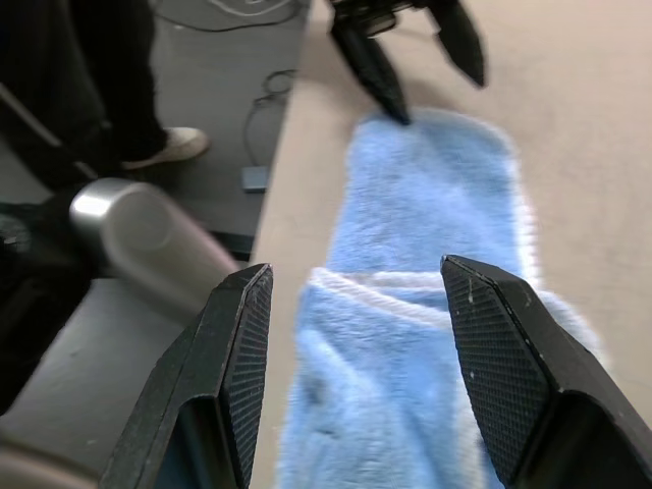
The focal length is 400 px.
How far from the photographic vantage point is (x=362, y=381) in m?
0.168

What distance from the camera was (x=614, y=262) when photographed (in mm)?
228

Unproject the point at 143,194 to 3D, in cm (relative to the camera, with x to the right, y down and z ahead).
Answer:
(-15.9, -4.5, 35.8)

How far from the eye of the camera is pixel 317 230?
22.6 cm

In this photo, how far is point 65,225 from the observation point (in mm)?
332

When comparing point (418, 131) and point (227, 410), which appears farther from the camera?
point (418, 131)

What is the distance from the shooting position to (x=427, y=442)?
0.151m

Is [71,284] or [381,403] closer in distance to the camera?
[381,403]

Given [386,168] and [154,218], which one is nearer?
[386,168]

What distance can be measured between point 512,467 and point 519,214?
0.190m

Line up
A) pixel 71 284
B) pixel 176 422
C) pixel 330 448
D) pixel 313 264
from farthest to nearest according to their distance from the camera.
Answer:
pixel 71 284 → pixel 313 264 → pixel 330 448 → pixel 176 422

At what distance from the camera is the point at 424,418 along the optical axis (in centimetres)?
15.6

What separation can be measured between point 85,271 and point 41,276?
46 mm

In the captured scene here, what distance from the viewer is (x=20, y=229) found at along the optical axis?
29.0cm

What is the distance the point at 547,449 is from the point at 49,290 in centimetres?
33.3

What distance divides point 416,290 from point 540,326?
0.127m

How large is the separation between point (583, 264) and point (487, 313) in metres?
0.190

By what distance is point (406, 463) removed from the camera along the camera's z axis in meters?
0.148

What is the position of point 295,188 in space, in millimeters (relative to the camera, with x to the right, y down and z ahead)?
(-15, -33, 243)

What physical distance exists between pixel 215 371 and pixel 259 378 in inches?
0.76

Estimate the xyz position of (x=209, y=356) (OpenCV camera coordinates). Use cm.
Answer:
(-1.8, 1.8, 6.5)

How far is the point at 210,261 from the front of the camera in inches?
16.20

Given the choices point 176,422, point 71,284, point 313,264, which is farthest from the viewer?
point 71,284
